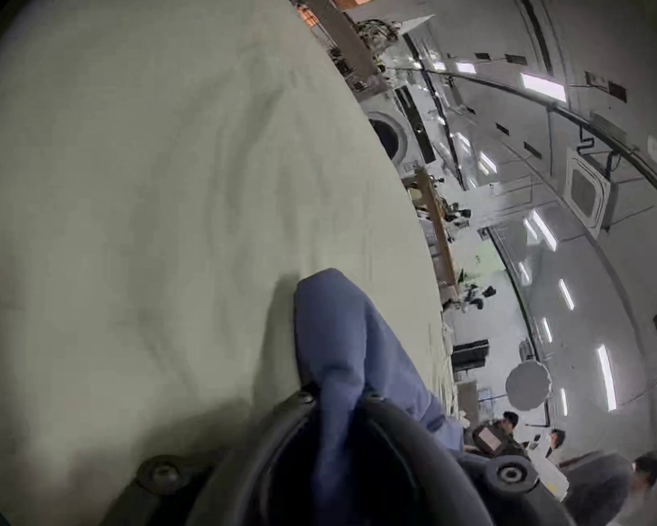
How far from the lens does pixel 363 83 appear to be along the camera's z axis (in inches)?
49.68

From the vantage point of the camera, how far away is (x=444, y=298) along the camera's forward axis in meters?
4.234

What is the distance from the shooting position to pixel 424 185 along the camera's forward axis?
161.6cm

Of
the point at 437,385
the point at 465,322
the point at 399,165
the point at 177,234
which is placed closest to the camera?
the point at 177,234

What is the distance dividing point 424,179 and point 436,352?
1.413 meters

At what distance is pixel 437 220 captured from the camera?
1807mm

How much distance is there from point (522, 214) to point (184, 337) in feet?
28.399

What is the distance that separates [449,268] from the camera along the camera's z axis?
7.272 ft

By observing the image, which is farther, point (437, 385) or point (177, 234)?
point (437, 385)

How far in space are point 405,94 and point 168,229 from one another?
5.109 ft

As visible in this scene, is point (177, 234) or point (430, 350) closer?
point (177, 234)

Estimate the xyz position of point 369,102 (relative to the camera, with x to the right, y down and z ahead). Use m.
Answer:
(0.240, -1.002, 1.191)

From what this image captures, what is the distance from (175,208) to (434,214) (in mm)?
1984

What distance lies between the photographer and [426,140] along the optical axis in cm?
132.2

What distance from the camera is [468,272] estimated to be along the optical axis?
15.541ft

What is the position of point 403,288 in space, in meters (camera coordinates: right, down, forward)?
(0.131, 0.043, 0.382)

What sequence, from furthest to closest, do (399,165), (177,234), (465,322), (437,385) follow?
(465,322) > (399,165) > (437,385) > (177,234)

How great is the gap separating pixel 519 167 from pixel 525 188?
120.5 cm

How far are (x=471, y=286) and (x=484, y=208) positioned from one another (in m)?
3.565

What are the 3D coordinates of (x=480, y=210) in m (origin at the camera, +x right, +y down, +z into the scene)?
(4.690, -1.714, 6.019)

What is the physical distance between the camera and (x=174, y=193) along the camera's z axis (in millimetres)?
72

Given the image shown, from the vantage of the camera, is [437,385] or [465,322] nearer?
[437,385]

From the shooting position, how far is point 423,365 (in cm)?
37.8
